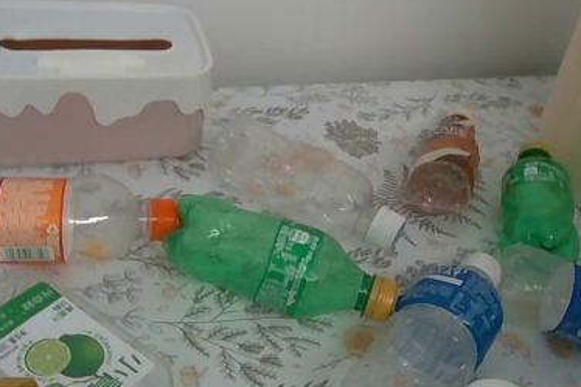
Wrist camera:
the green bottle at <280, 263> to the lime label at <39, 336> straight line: 14.7 cm
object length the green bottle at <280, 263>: 15.4 cm
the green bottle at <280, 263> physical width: 6.0 cm
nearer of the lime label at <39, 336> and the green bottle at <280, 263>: the lime label
